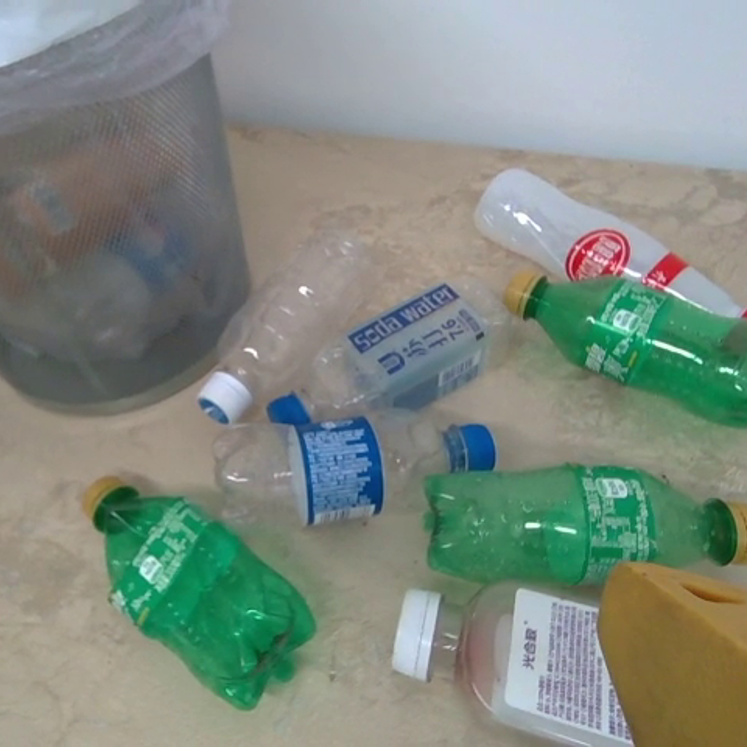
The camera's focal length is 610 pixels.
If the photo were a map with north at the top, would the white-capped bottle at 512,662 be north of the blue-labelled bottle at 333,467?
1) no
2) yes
1
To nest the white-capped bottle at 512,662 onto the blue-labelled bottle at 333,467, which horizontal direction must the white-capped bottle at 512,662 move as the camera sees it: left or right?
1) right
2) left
2
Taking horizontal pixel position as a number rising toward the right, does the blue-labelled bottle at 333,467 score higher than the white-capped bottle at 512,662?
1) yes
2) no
2
